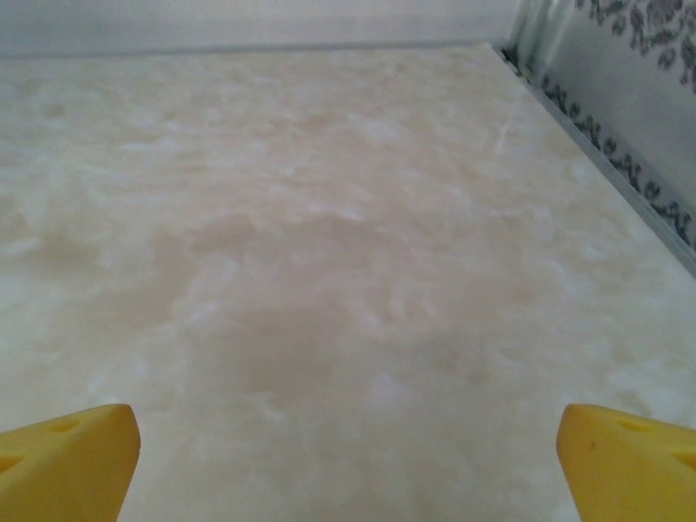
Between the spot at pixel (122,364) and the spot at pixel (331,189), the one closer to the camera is the spot at pixel (122,364).
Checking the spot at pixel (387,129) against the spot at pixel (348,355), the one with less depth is the spot at pixel (348,355).
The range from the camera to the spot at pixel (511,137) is 31.6 centimeters.
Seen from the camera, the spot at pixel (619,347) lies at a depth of 20.5 centimeters.
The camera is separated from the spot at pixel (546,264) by 23.6 centimeters.
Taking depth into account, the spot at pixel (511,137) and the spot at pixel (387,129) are 9.3 centimeters apart.
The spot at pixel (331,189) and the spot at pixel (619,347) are 17.7 centimeters apart.
